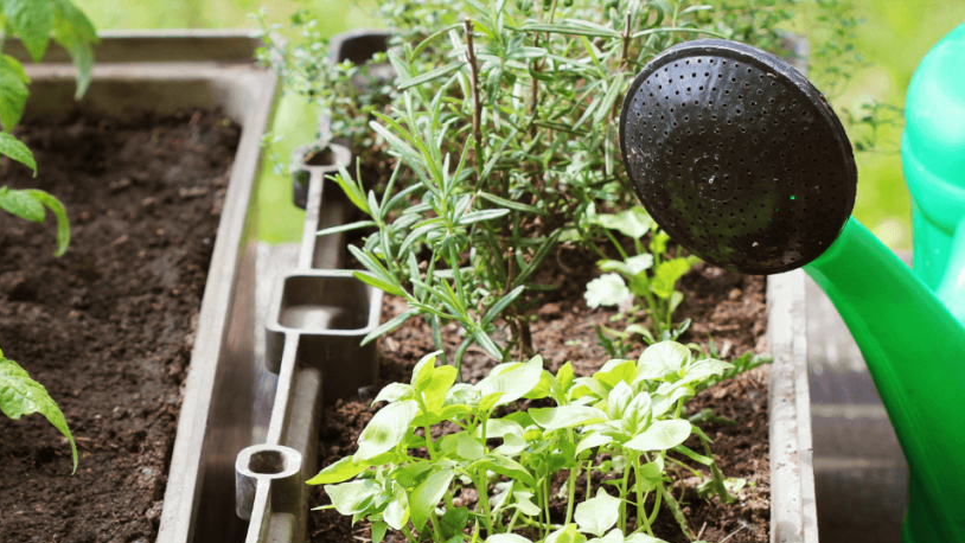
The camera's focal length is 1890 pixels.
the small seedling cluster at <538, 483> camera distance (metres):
0.718
